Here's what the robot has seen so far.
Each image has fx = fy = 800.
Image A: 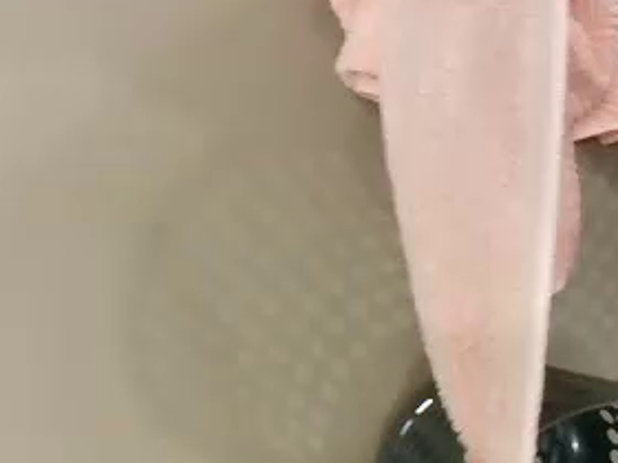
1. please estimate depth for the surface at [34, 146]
Along the camera's viewing axis, the surface at [34, 146] is 20.8 in out.
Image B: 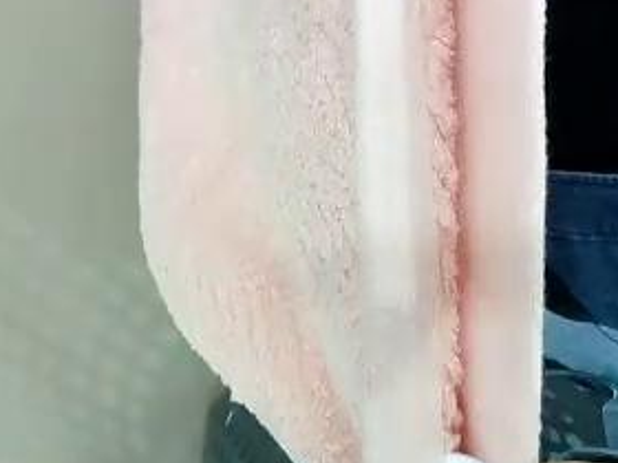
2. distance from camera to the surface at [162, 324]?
The photo places the surface at [162, 324] at a depth of 21.4 in.
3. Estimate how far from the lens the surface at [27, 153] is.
From the lens, the surface at [27, 153] is about 19.5 in away.
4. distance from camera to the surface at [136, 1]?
Along the camera's viewing axis, the surface at [136, 1] is 20.1 in out.
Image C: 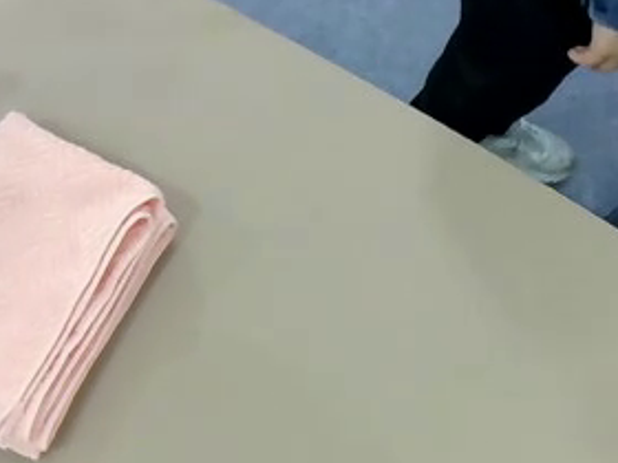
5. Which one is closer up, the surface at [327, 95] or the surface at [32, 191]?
Measured from the camera, the closer of the surface at [327, 95] and the surface at [32, 191] is the surface at [32, 191].
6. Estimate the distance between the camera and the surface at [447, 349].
The surface at [447, 349] sits 27.0 in from the camera.
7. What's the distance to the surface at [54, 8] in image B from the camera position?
The camera is separated from the surface at [54, 8] in image B by 19.3 in.
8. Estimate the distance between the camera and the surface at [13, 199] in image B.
The distance from the camera to the surface at [13, 199] in image B is 19.6 in.
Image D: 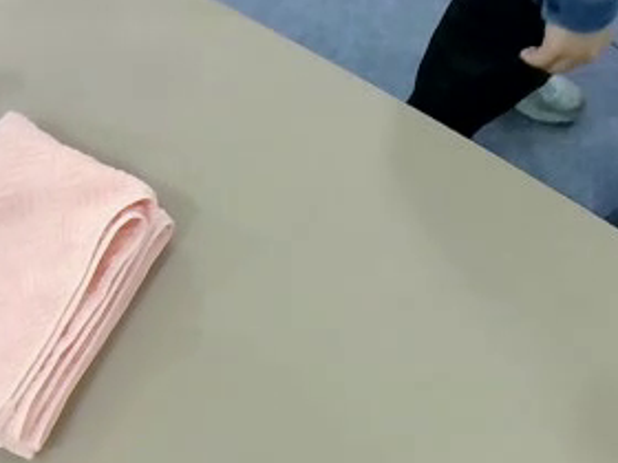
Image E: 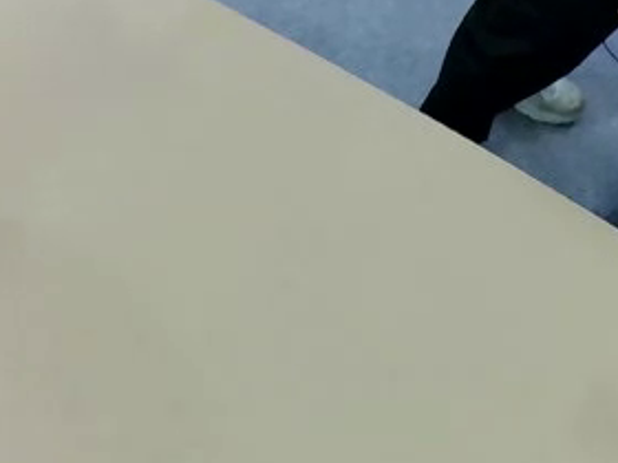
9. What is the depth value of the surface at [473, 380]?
From the viewpoint of this photo, the surface at [473, 380] is 26.6 in away.
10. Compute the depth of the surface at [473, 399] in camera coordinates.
The depth of the surface at [473, 399] is 26.4 in.
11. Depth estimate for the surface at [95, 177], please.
In this image, the depth of the surface at [95, 177] is roughly 29.2 in.
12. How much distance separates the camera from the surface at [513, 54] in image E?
In camera coordinates, the surface at [513, 54] in image E has a depth of 45.3 in.
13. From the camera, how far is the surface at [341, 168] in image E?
Measured from the camera, the surface at [341, 168] in image E is 29.5 in away.
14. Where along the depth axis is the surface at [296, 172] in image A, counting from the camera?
The distance from the camera to the surface at [296, 172] in image A is 22.3 in.
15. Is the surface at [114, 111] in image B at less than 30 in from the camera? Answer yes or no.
yes
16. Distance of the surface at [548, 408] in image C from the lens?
The distance between the lens and the surface at [548, 408] in image C is 26.3 in.
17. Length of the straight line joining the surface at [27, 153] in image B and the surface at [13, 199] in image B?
Going straight from the surface at [27, 153] in image B to the surface at [13, 199] in image B covers 1.2 in.
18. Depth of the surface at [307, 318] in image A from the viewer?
Measured from the camera, the surface at [307, 318] in image A is 22.7 in away.
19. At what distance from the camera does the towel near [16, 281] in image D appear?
The depth of the towel near [16, 281] in image D is 25.5 in.
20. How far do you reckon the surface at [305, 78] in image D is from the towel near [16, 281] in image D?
In the real scene, the surface at [305, 78] in image D and the towel near [16, 281] in image D are separated by 13.3 in, point to point.
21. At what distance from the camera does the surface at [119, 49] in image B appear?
Measured from the camera, the surface at [119, 49] in image B is 20.1 in away.
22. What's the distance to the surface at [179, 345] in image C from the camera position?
Relative to the camera, the surface at [179, 345] in image C sits at a depth of 26.9 in.
